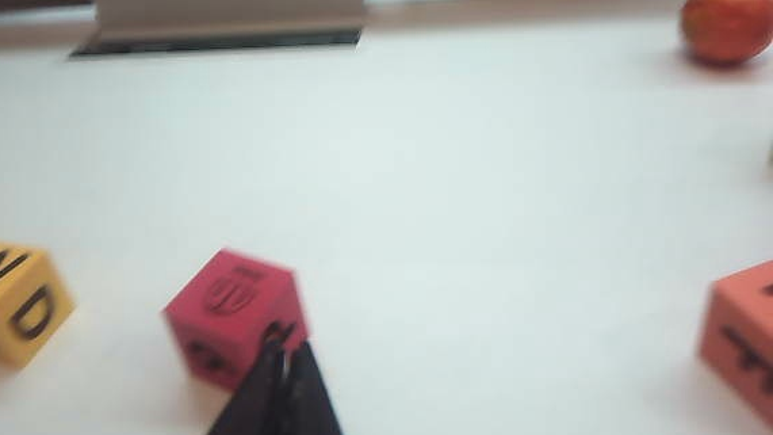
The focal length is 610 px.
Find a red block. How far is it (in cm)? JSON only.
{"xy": [238, 301], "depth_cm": 31.4}
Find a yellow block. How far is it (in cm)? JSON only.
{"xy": [2, 301], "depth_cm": 34.4}
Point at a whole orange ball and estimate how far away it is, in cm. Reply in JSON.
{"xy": [726, 23], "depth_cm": 52.1}
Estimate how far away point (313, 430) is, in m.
0.078
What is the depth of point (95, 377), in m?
0.349
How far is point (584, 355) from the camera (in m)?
0.321
